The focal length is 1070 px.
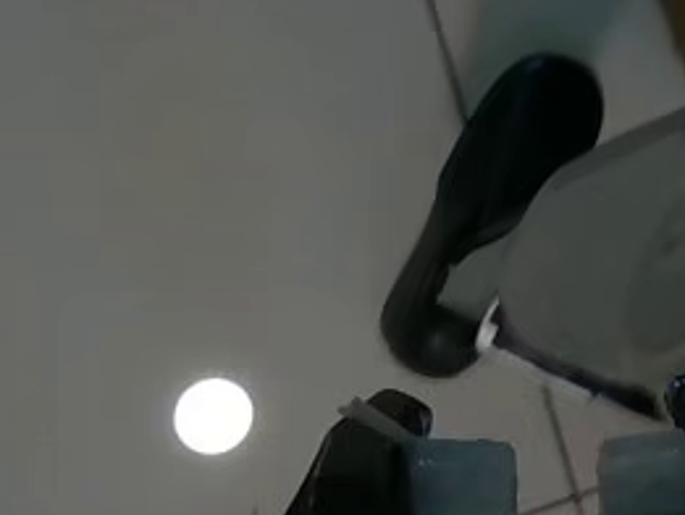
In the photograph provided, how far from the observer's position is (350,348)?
0.636 meters

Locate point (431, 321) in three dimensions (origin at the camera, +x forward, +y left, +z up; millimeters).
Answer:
(600, -51, -36)

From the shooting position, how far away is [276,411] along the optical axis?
641 millimetres

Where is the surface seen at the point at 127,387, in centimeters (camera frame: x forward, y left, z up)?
(63.3, 12.4, -7.5)

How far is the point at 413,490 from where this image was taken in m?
0.092

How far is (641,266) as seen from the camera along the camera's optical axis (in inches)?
11.16

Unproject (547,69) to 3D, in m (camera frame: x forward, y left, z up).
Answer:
(0.576, -0.112, 0.102)

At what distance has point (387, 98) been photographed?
606mm

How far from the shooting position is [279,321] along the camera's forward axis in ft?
2.065

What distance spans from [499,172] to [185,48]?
0.604 feet

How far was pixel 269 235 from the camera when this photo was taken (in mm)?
618

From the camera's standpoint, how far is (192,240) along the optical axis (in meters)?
0.617

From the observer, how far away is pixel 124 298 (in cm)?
62.2
